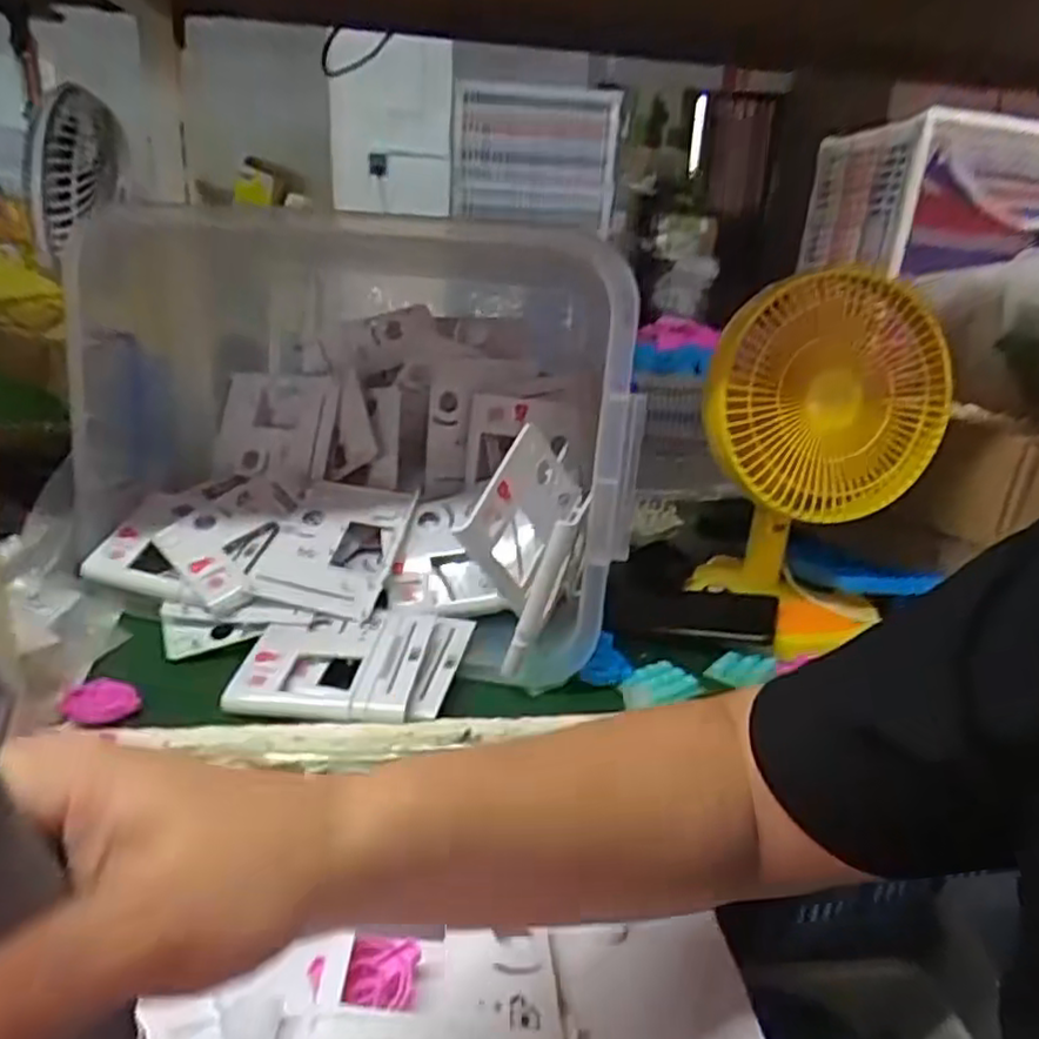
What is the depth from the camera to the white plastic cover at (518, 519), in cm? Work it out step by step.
Edge pixels: (529, 423), (516, 614)
True span parallel to the image plane ≈ 15.4 cm
Span in the image = √((529 - 516)² + (614 - 423)²) = 191 px
Focal length ≈ 780 px
Depth = focal length · true span / span in the image = 780 · 15.4 / 191 = 62.9 cm
